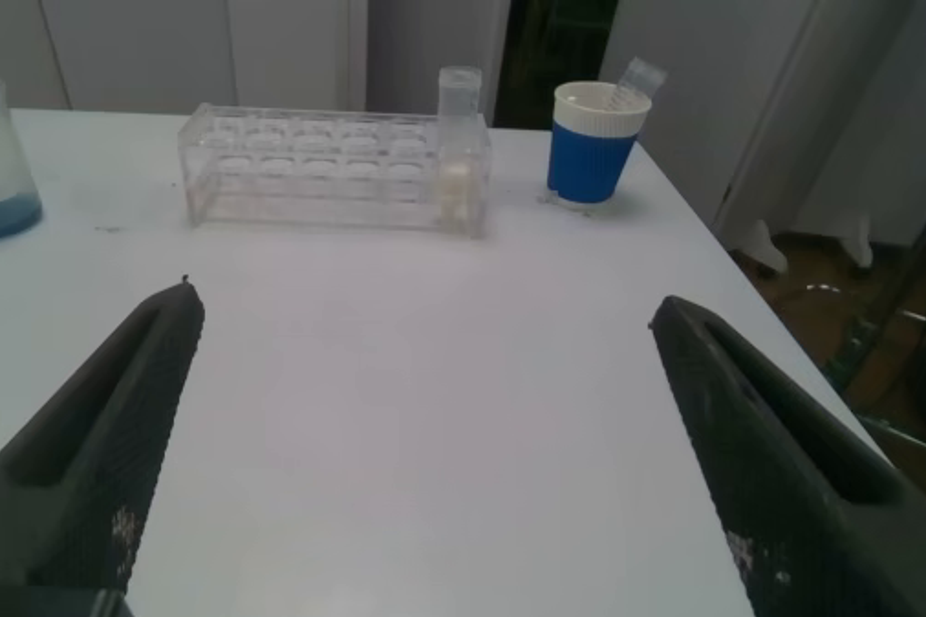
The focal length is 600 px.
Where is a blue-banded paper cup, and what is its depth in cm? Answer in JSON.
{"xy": [595, 130], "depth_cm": 47.1}
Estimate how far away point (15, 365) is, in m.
0.351
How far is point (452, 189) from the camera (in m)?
0.461
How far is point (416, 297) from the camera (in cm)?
41.4
